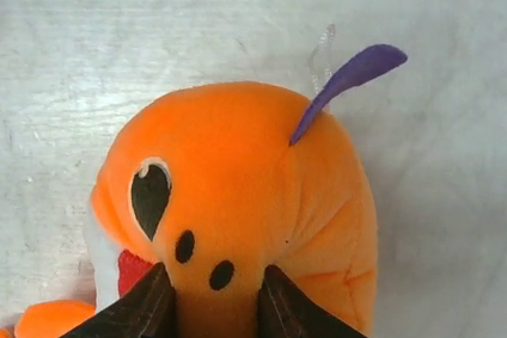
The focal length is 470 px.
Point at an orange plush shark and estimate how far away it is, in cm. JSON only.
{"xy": [232, 179], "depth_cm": 12.4}
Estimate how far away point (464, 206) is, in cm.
21.0
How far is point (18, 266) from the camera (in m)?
0.23
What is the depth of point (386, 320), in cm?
21.8
